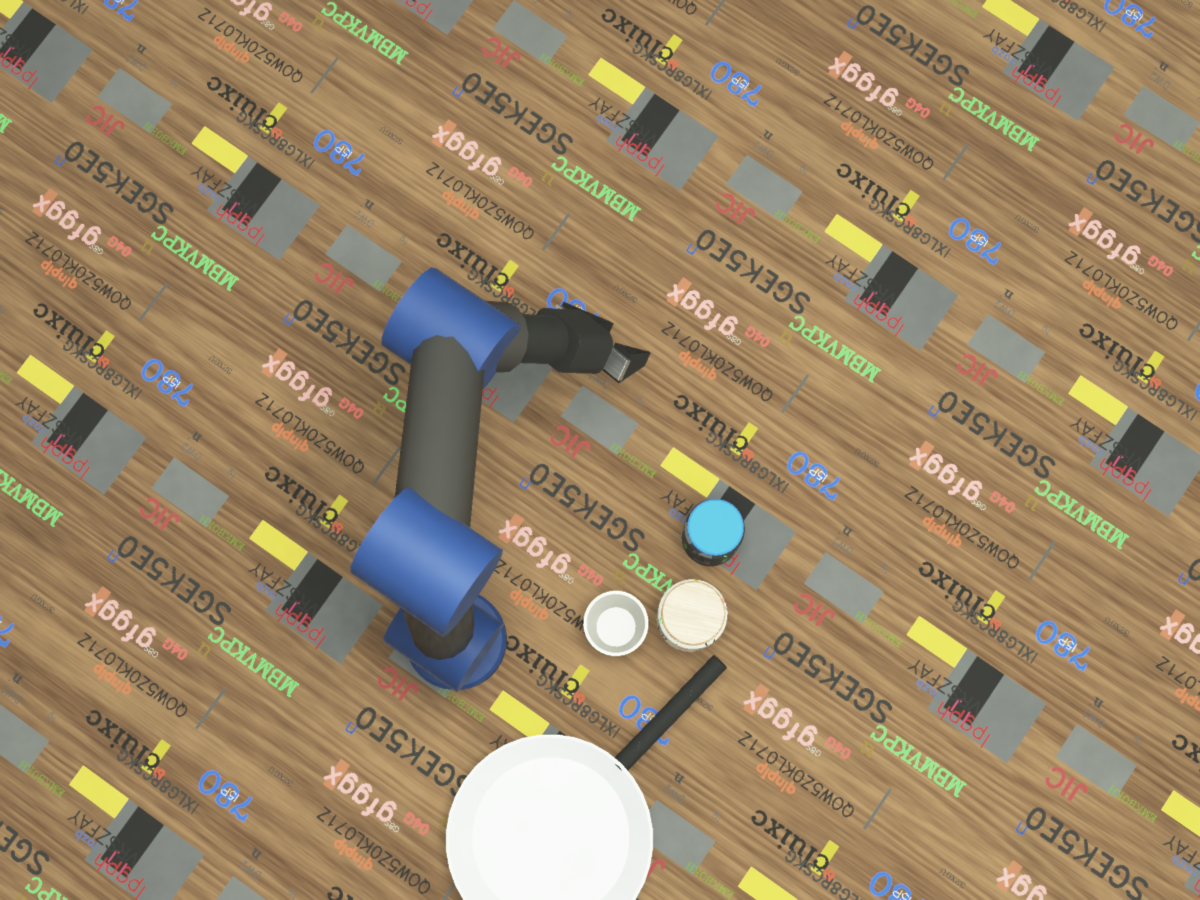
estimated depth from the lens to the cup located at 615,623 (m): 2.12
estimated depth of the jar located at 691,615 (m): 2.02
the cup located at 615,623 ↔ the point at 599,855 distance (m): 0.27
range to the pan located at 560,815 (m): 2.09
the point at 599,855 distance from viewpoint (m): 2.08
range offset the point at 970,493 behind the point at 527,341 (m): 0.42
